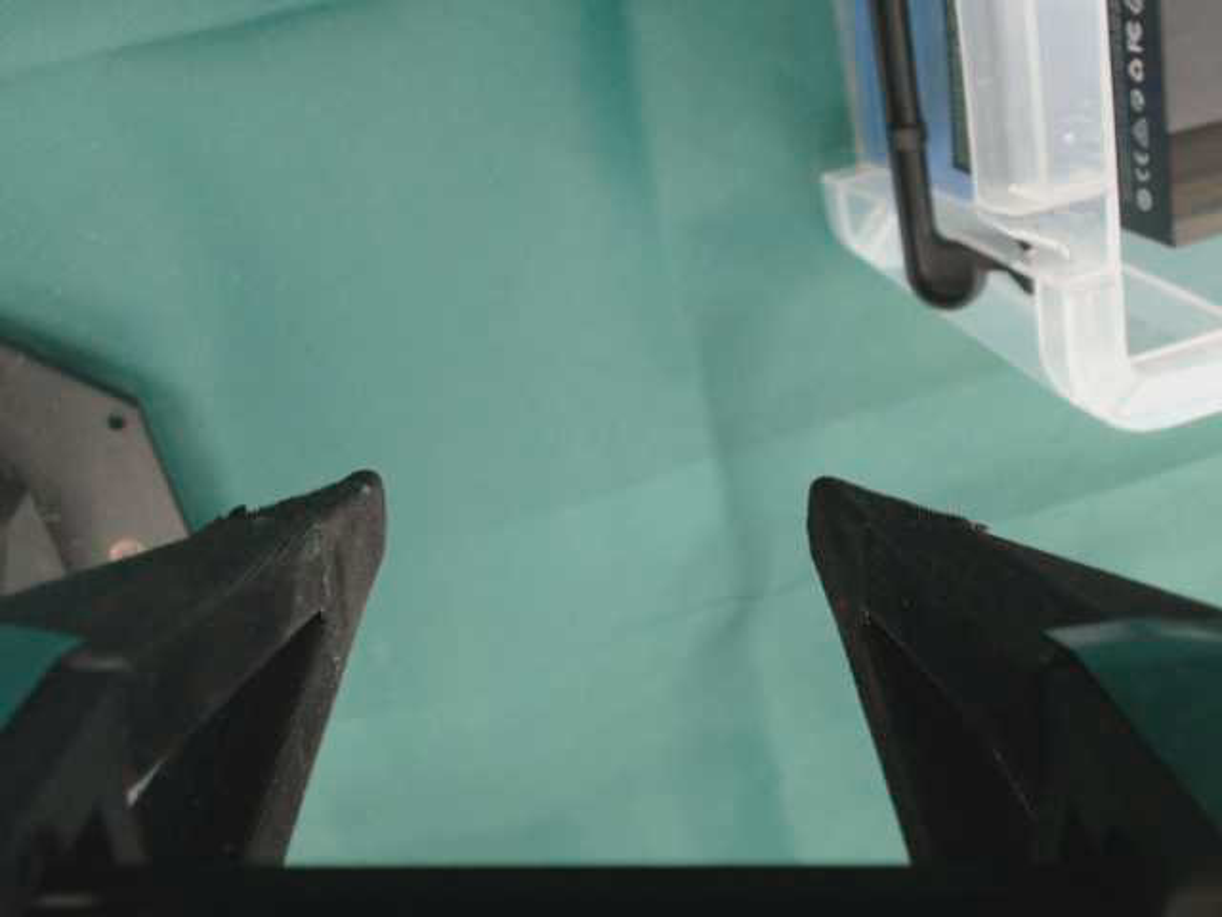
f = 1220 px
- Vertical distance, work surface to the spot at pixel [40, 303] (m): 0.000
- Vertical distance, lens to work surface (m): 0.393
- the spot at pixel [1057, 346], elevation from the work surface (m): 0.159
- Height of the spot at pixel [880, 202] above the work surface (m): 0.045
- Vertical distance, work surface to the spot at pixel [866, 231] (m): 0.032
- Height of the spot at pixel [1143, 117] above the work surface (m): 0.108
